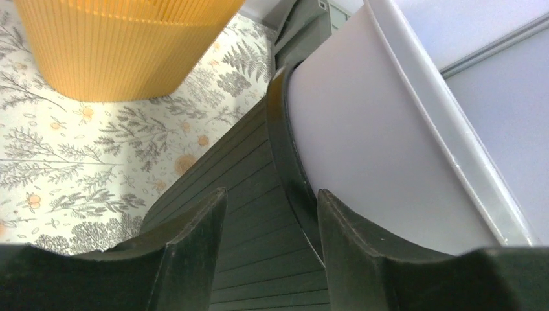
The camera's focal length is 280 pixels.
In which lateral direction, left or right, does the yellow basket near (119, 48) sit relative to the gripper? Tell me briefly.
Left, I think.
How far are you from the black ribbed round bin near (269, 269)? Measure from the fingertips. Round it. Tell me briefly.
My estimate: 6cm.
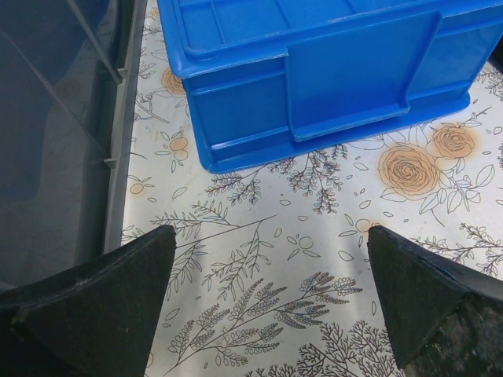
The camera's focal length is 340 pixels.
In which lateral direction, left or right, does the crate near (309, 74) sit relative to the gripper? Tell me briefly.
Right, I think.
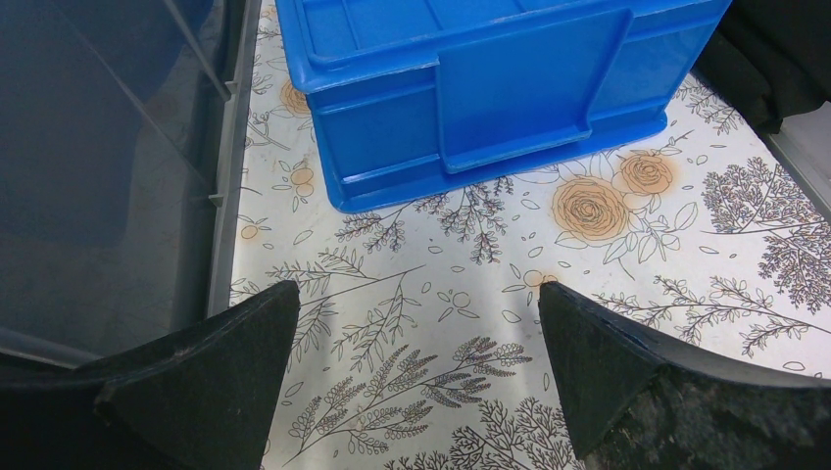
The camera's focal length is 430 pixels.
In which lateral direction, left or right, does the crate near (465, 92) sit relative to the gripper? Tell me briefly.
Right, I think.
